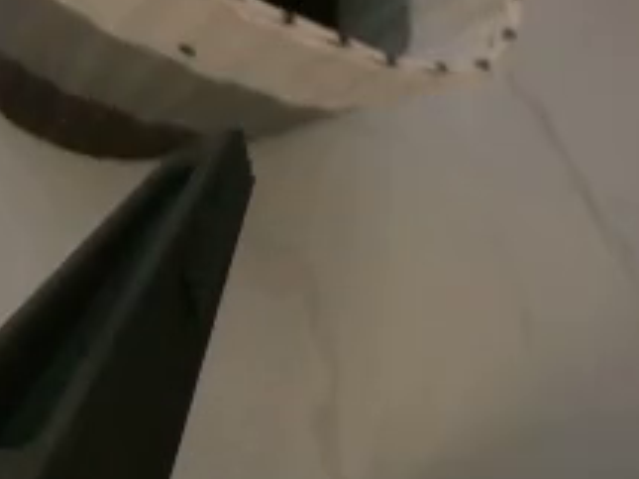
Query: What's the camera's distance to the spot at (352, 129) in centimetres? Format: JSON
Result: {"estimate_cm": 108.5}
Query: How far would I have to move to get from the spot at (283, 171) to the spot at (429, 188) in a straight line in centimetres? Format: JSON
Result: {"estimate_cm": 16.9}
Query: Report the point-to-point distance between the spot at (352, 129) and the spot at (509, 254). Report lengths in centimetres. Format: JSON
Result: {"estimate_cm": 23.5}
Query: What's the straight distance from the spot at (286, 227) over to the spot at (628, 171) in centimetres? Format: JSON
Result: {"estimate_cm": 45.4}
